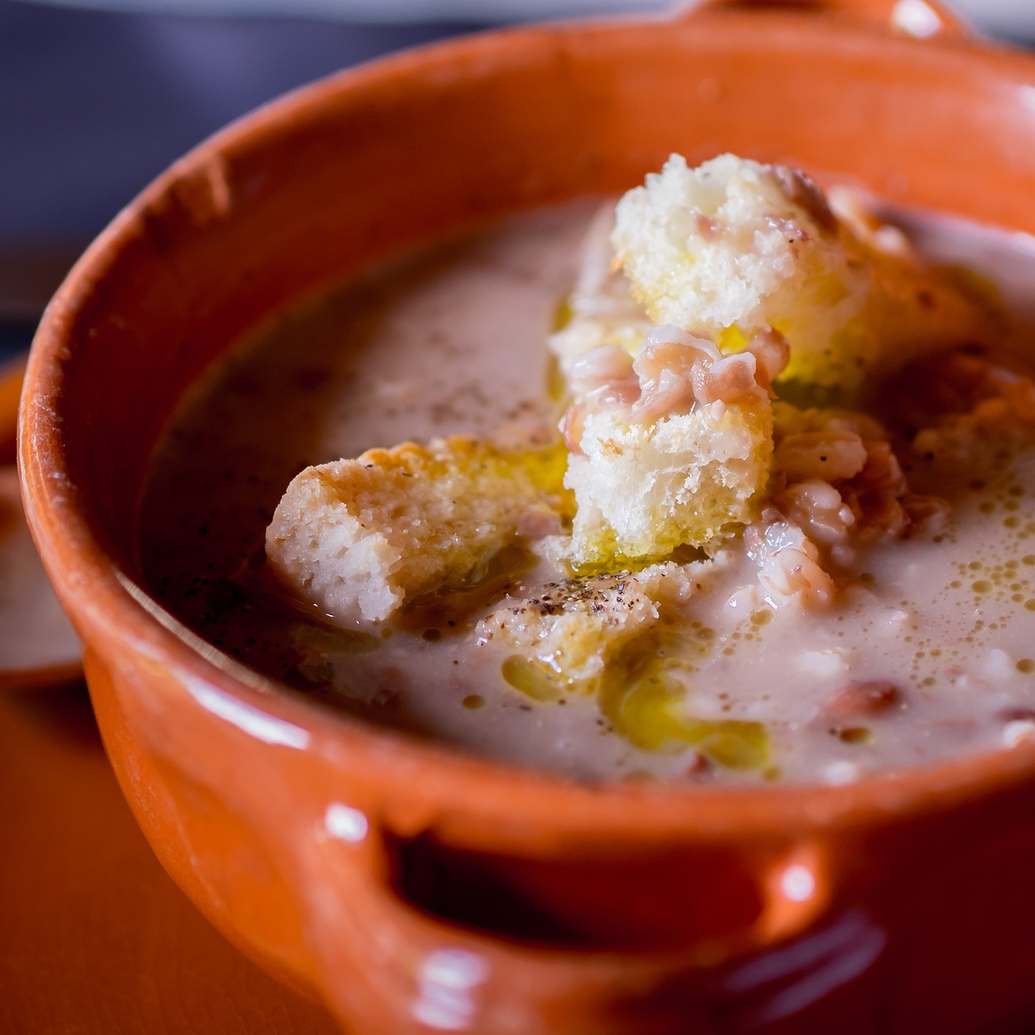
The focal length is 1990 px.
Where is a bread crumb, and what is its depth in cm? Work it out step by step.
Pixel: (403, 523)
Edge pixels: (270, 564), (562, 469)
Size in pixels = sqrt((562 - 270)**2 + (564 - 469)**2) = 307 px
Real size ~ 3.1 cm
Distance from the camera = focal length * real size / size in pixels = 1990 * 3.1 / 307 = 20.1 cm
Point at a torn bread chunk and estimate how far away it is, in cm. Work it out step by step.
Pixel: (786, 272)
Edge pixels: (618, 210), (984, 337)
Size in pixels = sqrt((984 - 618)**2 + (337 - 210)**2) = 387 px
Real size ~ 4.1 cm
Distance from the camera = focal length * real size / size in pixels = 1990 * 4.1 / 387 = 21.1 cm
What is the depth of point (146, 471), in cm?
22.4
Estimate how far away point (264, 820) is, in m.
0.170
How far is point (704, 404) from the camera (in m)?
0.196
